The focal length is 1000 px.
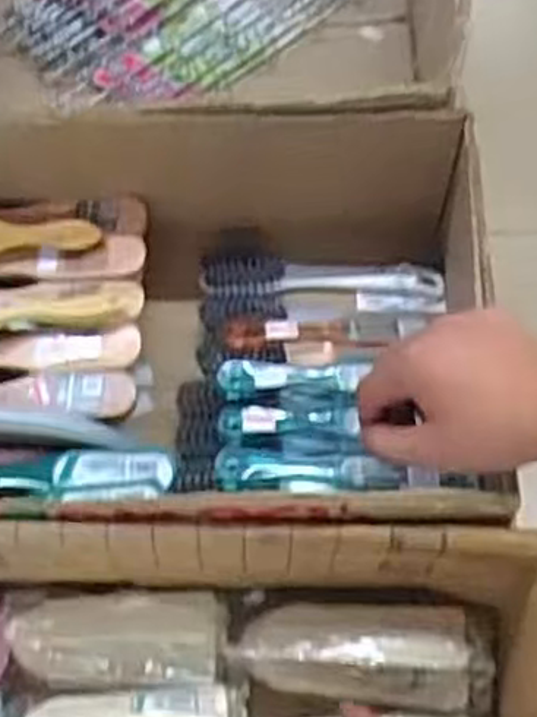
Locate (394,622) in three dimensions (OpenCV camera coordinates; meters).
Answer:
(0.078, 0.165, 0.642)

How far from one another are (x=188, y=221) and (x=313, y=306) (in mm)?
128

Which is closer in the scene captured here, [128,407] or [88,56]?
[128,407]

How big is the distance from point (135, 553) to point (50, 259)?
26.4cm

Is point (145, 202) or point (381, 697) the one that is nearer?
point (381, 697)

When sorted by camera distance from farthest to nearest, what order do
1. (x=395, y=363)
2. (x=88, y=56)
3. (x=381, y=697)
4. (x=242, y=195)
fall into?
1. (x=88, y=56)
2. (x=242, y=195)
3. (x=381, y=697)
4. (x=395, y=363)

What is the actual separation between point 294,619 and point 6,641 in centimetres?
18.8

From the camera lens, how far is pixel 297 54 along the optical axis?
938 mm

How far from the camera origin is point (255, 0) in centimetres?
95.2

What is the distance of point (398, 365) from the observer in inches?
22.80

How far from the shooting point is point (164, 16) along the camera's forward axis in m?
0.95

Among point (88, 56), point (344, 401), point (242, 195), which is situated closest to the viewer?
point (344, 401)

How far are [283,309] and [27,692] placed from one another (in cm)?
33.9

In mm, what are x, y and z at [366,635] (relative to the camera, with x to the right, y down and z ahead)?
(59, 170, 629)

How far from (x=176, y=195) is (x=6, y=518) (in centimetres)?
31.9

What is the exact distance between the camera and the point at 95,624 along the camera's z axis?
0.63m

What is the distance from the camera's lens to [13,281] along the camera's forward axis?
771 millimetres

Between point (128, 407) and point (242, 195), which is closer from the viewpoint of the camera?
point (128, 407)

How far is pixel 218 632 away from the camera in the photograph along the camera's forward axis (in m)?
0.64

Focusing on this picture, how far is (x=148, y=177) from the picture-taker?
2.544 feet

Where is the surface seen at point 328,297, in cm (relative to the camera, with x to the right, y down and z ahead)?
(4.7, -4.9, 80.3)

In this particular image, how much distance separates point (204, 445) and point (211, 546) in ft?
0.46

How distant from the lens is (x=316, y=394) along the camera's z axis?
722 millimetres
